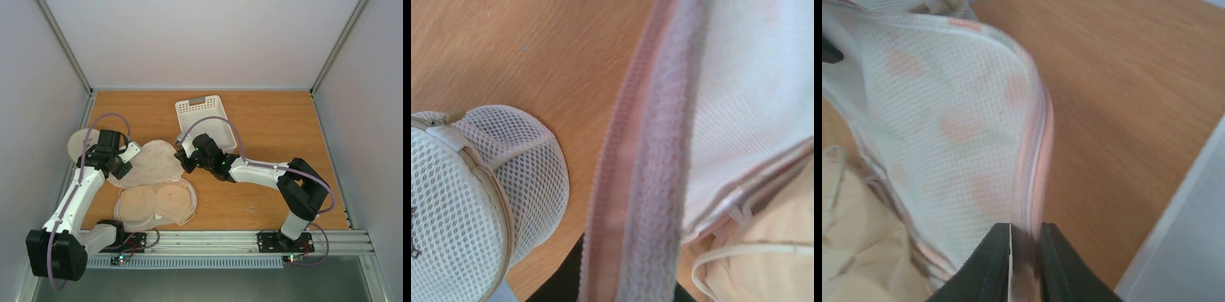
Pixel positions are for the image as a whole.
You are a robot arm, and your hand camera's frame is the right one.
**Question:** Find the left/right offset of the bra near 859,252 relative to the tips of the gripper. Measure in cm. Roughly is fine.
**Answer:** It comes to 13 cm to the left.

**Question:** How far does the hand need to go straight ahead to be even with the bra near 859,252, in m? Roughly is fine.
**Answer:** Around 0.07 m forward.

